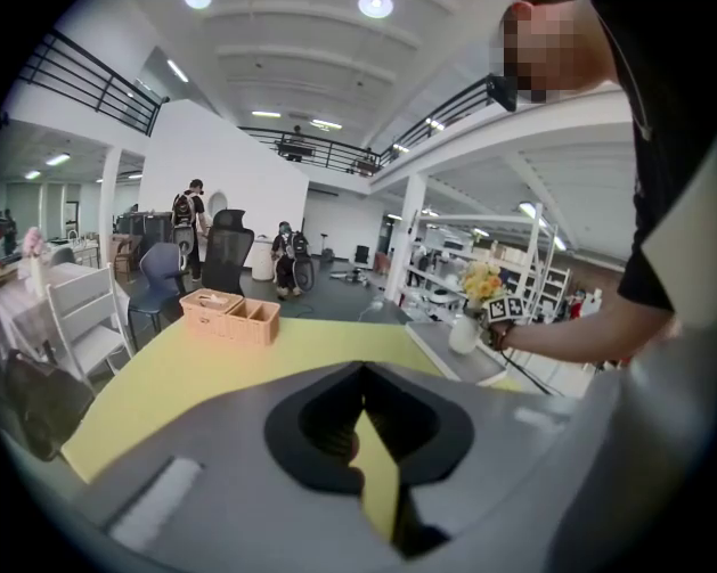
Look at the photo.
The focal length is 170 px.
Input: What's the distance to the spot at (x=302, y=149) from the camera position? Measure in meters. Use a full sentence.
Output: The camera sees the spot at (x=302, y=149) at a depth of 3.933 meters.
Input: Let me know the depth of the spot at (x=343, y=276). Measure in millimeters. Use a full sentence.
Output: The distance between the lens and the spot at (x=343, y=276) is 4098 millimeters.
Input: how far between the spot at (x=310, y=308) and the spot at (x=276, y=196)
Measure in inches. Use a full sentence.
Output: The spot at (x=276, y=196) lies at a distance from the spot at (x=310, y=308) of about 87.4 inches.
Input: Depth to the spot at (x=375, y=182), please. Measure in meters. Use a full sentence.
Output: In camera coordinates, the spot at (x=375, y=182) has a depth of 4.270 meters.
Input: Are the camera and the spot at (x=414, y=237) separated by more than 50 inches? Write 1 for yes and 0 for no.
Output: 1
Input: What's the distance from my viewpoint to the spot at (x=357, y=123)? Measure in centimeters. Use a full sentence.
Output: From the lens, the spot at (x=357, y=123) is about 530.5 centimeters away.
